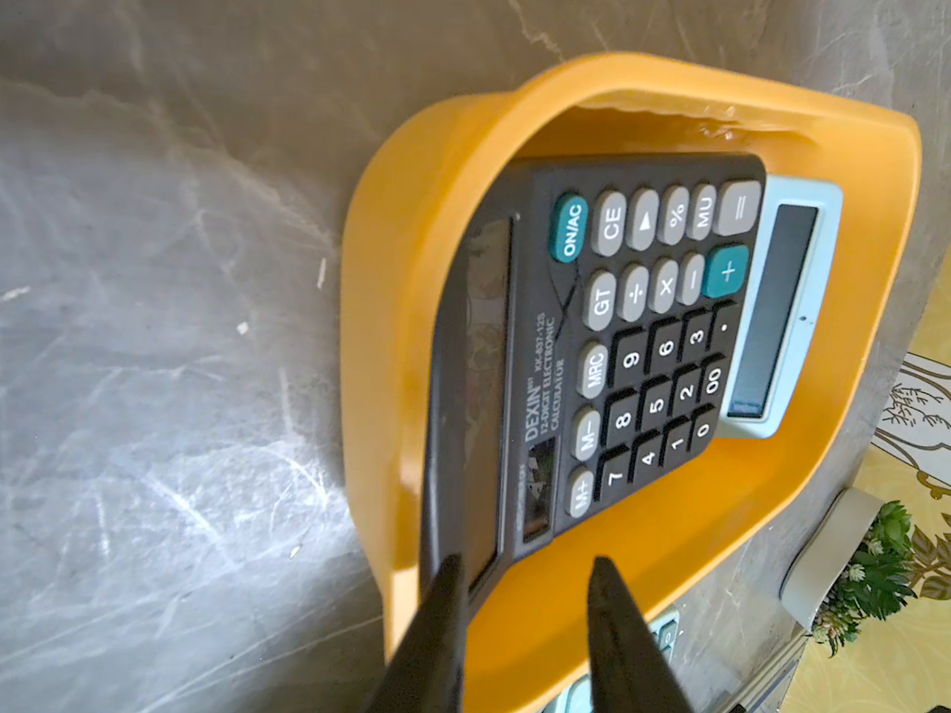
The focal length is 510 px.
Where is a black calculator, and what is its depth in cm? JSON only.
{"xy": [589, 312], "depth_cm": 14.4}
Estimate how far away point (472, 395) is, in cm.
12.2
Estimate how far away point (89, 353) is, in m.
0.111
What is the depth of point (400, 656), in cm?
7.1
